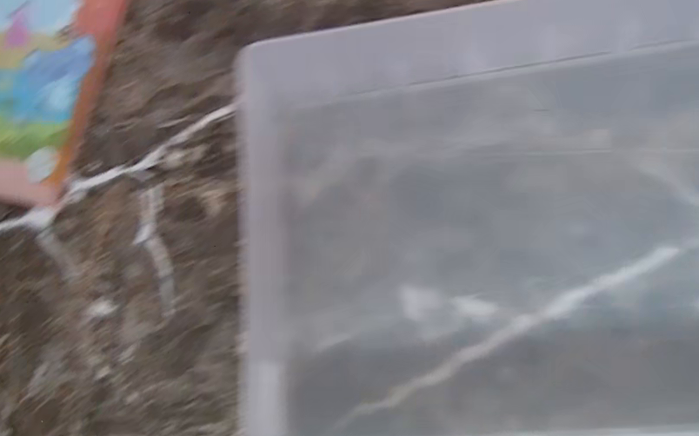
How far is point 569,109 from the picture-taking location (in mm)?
293

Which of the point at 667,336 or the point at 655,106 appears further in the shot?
the point at 655,106

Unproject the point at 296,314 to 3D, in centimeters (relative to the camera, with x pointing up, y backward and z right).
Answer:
(-4.4, -28.4, -2.7)

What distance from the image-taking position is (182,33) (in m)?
0.345

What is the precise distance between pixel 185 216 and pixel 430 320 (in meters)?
0.138

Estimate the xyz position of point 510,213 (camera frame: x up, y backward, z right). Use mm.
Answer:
(2, -283, 76)

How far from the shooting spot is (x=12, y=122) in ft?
1.091

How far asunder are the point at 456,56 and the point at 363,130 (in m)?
0.058

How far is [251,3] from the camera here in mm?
343

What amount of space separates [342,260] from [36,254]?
0.172m

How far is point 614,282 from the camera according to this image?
267 millimetres

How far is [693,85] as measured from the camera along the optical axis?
0.942ft

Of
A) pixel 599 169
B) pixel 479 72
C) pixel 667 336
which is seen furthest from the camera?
pixel 479 72

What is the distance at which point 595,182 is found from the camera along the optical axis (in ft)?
0.922

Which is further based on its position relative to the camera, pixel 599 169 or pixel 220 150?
pixel 220 150

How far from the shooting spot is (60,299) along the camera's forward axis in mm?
307

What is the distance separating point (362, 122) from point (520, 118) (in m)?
0.079

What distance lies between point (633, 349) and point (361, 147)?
0.151m

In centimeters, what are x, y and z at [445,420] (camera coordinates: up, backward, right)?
(-8.3, -26.1, 4.1)

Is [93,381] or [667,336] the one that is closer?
[667,336]

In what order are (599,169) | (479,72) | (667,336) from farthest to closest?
(479,72)
(599,169)
(667,336)

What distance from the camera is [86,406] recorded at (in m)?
0.288
